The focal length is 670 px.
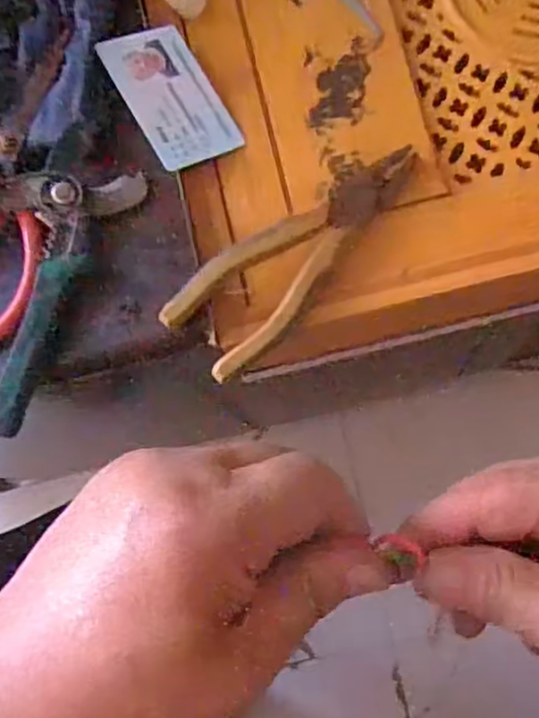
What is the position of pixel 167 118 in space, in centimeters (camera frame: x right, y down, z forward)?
(-5.9, -14.0, 41.2)

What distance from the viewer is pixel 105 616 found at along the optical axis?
0.175 metres

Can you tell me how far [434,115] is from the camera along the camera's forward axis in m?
0.418

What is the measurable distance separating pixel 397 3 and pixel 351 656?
0.609 m

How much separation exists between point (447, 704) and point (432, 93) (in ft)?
1.950

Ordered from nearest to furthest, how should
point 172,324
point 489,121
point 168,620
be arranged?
point 168,620
point 172,324
point 489,121

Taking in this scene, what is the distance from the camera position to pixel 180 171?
1.336 feet

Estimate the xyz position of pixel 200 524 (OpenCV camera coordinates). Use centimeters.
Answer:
(-1.9, 4.5, 18.1)

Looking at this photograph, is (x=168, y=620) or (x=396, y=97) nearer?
(x=168, y=620)

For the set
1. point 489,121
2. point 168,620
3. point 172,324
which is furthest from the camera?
point 489,121

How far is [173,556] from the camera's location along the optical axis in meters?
0.177

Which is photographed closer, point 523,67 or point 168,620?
point 168,620

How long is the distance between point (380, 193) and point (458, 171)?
53 mm

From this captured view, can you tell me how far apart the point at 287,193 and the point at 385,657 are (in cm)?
52.3

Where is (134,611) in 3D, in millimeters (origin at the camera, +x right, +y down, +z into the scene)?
(-35, 66, 174)

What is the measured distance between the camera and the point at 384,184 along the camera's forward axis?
39.6 cm

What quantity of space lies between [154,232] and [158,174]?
0.034 metres

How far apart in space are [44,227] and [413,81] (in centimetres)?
23.7

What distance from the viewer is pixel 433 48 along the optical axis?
16.90 inches

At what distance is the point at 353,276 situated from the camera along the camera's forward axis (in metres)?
0.396

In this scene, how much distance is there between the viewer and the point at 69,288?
0.385 metres

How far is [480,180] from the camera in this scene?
40.3 centimetres

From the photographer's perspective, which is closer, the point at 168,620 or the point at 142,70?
the point at 168,620
